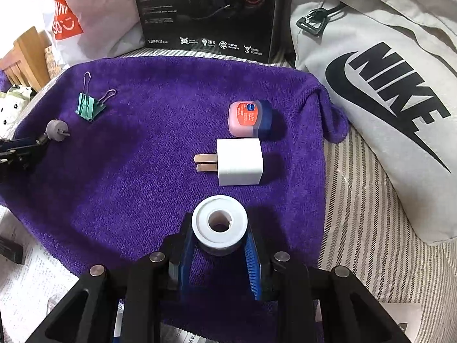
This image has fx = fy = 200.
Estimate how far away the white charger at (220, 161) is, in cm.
13.1
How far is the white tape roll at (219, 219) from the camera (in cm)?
10.2
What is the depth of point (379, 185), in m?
0.139
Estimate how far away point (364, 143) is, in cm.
16.5
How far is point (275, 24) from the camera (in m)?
0.189
